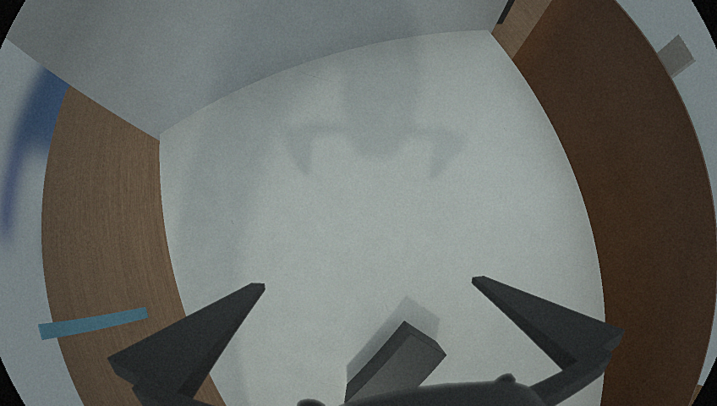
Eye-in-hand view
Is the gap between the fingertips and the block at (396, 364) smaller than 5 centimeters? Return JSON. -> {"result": false}
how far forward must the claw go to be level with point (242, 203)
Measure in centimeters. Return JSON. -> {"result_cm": 13.2}
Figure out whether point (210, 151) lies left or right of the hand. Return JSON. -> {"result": "left"}
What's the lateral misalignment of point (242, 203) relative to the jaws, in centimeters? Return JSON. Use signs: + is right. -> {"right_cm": -12.6}
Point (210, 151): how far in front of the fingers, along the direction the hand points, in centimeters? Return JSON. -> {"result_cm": 15.3}
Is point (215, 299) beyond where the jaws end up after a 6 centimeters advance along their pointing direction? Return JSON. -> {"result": true}
